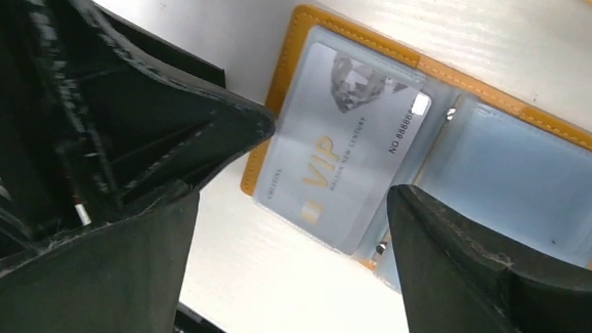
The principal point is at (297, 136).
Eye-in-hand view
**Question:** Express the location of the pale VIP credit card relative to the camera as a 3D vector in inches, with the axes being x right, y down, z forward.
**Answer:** (0.8, 0.3, 7.5)

